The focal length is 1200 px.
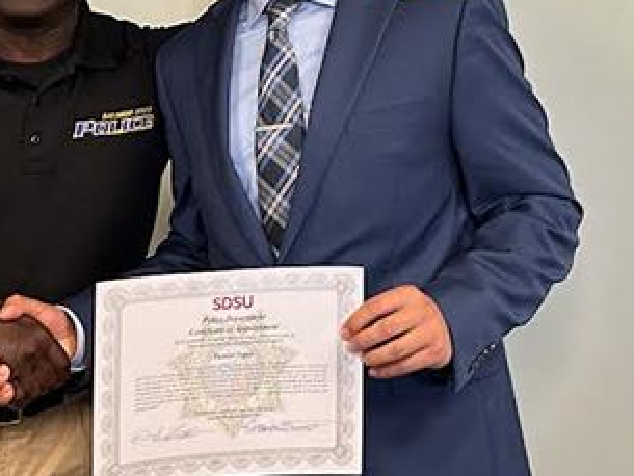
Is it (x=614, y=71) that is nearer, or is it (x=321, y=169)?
(x=321, y=169)

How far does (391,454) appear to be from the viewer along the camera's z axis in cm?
138

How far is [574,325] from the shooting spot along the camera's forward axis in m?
1.82

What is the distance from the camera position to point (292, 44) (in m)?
1.44

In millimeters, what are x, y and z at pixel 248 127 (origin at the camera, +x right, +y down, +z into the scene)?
(-83, -133, 1436)

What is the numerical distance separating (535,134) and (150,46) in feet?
1.94

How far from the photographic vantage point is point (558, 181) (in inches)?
54.3

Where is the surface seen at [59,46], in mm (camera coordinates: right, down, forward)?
(-350, -260, 1602)

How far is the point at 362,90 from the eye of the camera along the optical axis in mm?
1361

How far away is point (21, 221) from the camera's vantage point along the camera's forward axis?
1535mm

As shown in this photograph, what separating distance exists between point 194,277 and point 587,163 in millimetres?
765

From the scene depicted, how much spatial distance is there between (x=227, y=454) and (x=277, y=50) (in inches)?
18.8

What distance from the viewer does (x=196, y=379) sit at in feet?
4.28

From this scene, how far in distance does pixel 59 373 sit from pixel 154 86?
1.36ft

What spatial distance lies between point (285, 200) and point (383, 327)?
0.75 feet

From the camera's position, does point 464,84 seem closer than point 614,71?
Yes

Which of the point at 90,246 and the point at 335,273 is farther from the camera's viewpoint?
the point at 90,246

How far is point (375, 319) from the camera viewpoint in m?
1.25

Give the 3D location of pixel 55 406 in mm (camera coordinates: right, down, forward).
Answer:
(-354, 227, 1616)

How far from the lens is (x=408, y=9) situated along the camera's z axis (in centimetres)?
140

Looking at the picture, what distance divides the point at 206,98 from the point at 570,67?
628 mm
